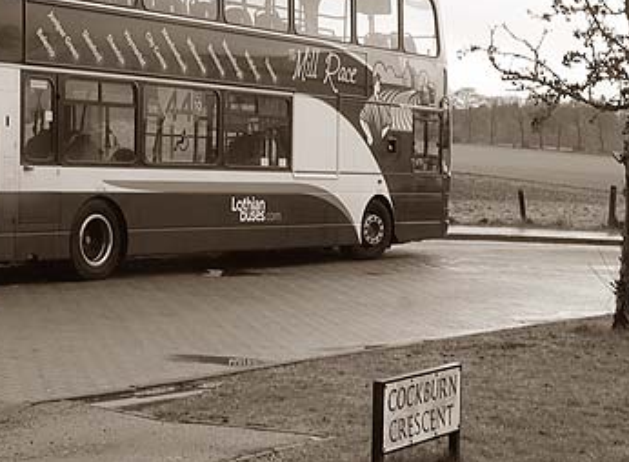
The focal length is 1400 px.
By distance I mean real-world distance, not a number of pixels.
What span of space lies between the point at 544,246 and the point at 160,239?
534 inches

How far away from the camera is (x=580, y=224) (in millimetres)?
37495

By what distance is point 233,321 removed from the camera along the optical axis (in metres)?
14.8

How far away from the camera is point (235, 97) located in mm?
20081

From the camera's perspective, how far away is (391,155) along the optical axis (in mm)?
23967

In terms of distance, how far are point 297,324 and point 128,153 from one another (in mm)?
4598

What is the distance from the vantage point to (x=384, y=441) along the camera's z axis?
21.1 feet

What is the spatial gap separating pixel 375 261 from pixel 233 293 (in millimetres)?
6391

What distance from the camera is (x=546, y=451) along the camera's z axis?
25.4 ft

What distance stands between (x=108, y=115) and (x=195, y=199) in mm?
2141

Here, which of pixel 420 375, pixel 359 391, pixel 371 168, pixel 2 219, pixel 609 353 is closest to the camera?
pixel 420 375

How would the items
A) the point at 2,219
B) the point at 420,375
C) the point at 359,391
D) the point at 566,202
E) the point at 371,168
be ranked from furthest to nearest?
the point at 566,202
the point at 371,168
the point at 2,219
the point at 359,391
the point at 420,375

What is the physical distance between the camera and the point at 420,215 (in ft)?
81.8

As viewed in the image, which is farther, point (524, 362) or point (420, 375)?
point (524, 362)

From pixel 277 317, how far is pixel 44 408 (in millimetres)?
6347

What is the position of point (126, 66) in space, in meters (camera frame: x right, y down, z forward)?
(-2.43, -2.13, 17.94)

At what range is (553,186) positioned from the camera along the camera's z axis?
5961 centimetres

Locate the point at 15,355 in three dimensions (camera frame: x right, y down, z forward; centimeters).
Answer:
(-252, 105, 1175)

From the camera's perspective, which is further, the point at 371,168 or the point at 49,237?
the point at 371,168

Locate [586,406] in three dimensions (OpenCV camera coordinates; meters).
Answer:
(1.75, 1.13, 9.22)

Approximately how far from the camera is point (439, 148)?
83.4 ft

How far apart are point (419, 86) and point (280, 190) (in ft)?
14.8

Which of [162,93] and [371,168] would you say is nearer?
[162,93]
